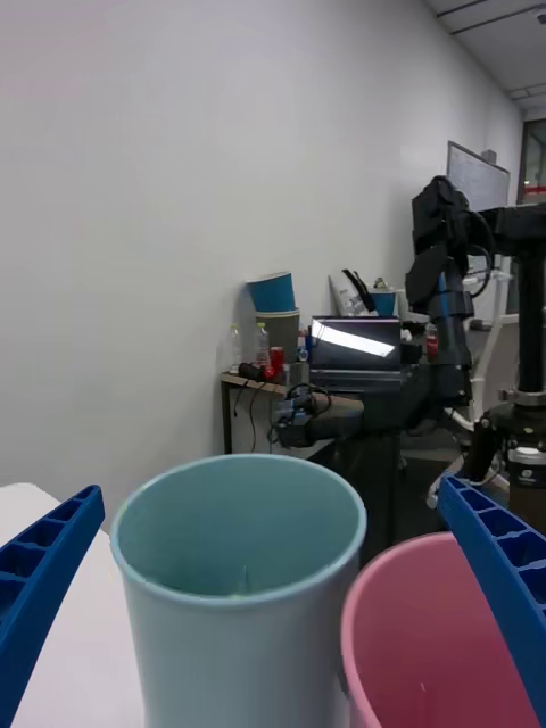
what's the real distance the spot at pixel (414, 505) to the spot at pixel (191, 170)
Answer in m. -> about 1.80 meters
What is the true 3D distance from the light blue bin seen at (239, 569) to the spot at pixel (156, 647) in m? -> about 0.14 meters
Distance of the spot at pixel (460, 340) from the lens in m? -> about 0.48 meters
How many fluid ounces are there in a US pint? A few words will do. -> 16 fluid ounces
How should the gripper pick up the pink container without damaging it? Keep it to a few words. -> Grip its rim gently
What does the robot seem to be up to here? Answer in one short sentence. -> It seems to be positioning its open gripper near two empty containers.
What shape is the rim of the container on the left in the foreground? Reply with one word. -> Round
